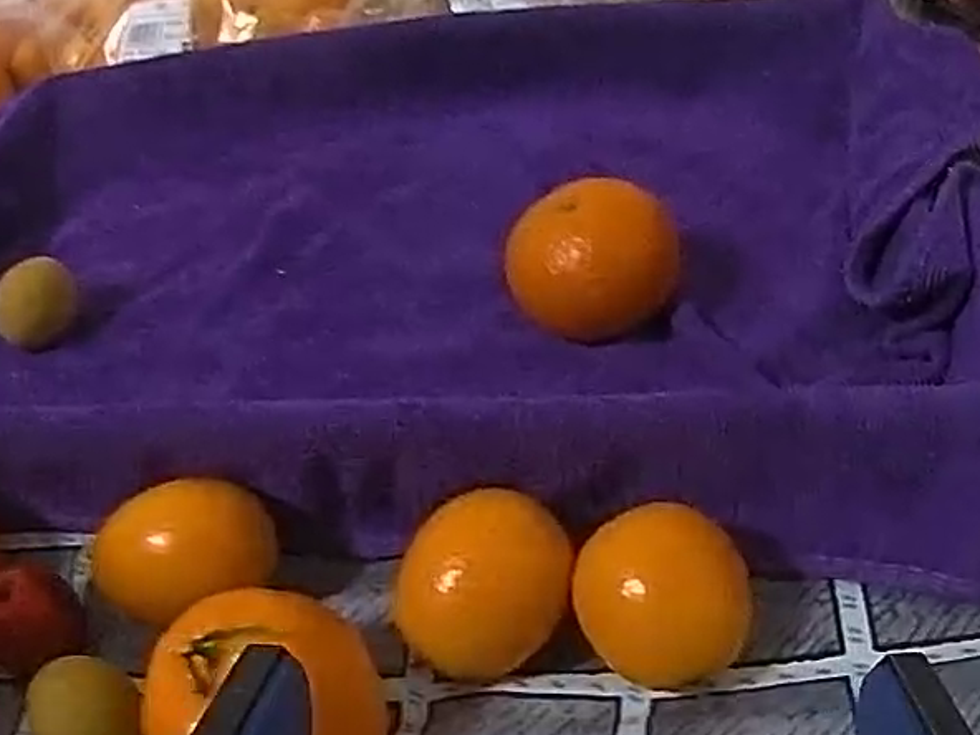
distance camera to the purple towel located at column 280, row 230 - 30.7 centimetres.
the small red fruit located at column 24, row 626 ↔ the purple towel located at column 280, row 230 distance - 15.7 centimetres.
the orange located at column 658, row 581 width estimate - 3.0 centimetres.
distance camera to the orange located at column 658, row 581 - 17.2 centimetres.
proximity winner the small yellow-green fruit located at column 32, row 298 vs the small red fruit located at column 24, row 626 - The small red fruit.
